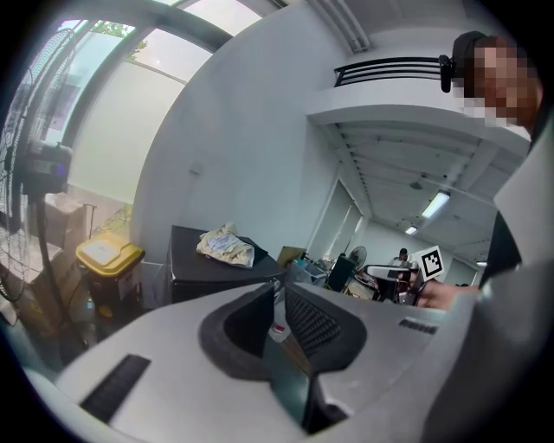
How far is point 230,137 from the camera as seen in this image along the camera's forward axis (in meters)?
0.949

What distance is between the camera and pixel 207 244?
0.610m

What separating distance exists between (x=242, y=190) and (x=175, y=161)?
2.039 feet

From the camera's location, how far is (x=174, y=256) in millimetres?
442

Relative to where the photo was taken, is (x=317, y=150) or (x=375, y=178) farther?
(x=375, y=178)

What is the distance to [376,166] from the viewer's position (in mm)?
2025

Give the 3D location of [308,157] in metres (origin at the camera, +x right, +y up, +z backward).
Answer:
(0.404, 0.823, -1.600)

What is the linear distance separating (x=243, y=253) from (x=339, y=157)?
227.6cm

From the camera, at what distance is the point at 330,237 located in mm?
3433

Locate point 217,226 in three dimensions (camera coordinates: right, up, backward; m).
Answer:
(-0.558, -0.056, -1.149)

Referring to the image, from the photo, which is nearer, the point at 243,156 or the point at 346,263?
the point at 243,156

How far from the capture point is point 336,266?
2.760 meters

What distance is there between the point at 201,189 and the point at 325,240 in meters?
3.116

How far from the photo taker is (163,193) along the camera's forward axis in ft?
2.543

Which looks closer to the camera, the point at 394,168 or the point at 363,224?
the point at 394,168

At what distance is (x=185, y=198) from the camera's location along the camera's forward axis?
0.899m

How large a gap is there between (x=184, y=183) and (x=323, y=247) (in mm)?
3352
